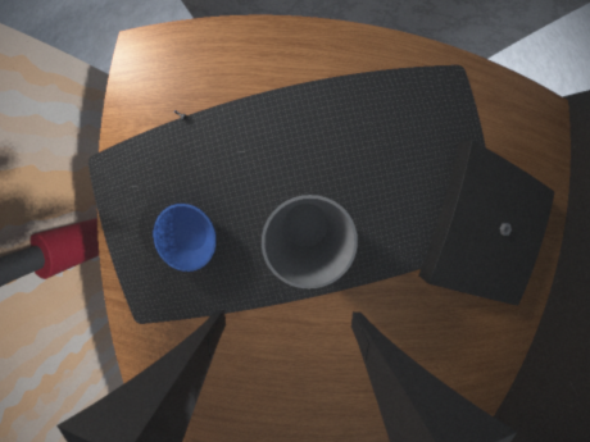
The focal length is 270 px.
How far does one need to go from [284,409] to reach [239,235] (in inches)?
12.84

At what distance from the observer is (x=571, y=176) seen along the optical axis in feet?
1.112

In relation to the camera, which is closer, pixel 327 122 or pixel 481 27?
pixel 327 122

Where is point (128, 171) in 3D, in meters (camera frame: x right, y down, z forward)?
(-0.244, -0.074, 0.348)

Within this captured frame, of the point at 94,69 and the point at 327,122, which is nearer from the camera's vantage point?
the point at 327,122

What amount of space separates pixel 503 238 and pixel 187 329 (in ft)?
1.649

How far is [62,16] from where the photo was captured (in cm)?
106.4

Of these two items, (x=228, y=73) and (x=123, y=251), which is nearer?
(x=228, y=73)

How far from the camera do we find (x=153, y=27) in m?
0.313

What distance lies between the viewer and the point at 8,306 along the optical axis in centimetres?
27.7

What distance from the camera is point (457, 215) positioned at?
32.1 cm

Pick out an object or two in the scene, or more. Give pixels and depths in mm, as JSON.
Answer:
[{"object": "nut", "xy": [503, 229], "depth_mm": 315}, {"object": "cup", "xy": [309, 241], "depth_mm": 358}, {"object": "bowl", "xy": [185, 237], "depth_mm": 358}, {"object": "box", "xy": [477, 223], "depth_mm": 322}]

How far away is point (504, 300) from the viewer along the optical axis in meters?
0.341

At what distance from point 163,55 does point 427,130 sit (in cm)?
39.7

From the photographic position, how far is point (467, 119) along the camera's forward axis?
0.334 metres

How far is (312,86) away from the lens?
1.086 feet

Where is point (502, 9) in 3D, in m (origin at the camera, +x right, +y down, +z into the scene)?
(0.470, -0.473, 0.357)

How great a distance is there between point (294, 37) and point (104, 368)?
89.2cm
